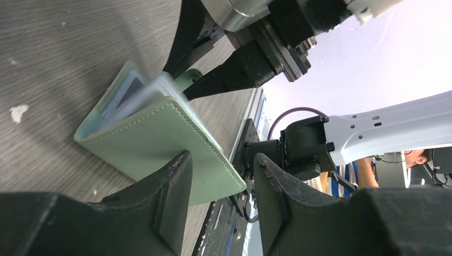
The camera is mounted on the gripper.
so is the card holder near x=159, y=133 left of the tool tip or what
yes
